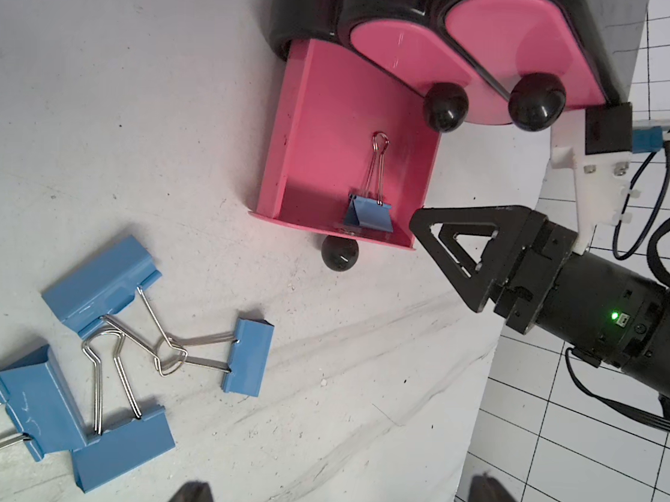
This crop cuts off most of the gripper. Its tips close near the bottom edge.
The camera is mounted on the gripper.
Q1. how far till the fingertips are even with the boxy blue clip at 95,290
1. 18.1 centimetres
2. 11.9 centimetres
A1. 2. 11.9 centimetres

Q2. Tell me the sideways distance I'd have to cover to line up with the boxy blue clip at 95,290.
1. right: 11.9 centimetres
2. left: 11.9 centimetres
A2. 2. left: 11.9 centimetres

